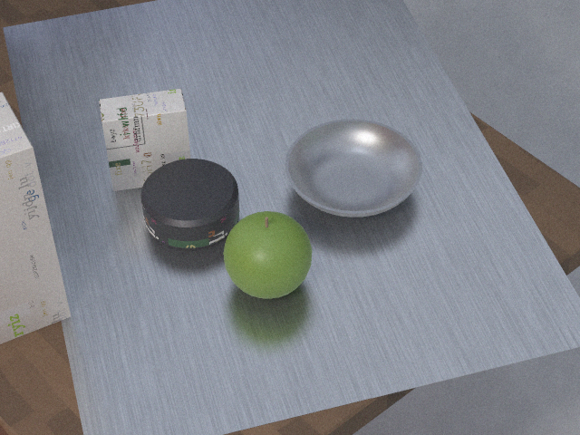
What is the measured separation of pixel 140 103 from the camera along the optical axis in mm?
1053

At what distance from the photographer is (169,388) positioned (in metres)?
0.947

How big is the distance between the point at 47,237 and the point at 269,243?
6.86 inches

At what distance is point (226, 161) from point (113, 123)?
0.128m

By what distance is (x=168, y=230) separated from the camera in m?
1.032

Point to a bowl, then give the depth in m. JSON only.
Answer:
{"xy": [353, 167], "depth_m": 1.112}

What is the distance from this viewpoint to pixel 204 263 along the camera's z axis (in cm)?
103.8

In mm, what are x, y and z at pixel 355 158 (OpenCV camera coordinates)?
(61, -55, 1121)

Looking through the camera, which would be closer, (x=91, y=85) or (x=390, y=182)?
(x=390, y=182)

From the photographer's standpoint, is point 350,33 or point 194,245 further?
point 350,33

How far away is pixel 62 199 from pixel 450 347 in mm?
377

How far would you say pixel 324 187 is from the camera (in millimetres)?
1095

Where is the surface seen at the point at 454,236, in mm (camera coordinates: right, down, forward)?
(144, 17, 1056)

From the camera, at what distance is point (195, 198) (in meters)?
1.043

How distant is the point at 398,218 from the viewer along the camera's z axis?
107.2cm

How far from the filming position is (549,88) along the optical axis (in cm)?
213.5

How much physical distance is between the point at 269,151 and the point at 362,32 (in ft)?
0.671

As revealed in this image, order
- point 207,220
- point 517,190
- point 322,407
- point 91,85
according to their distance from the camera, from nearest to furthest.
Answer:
point 322,407 → point 207,220 → point 517,190 → point 91,85
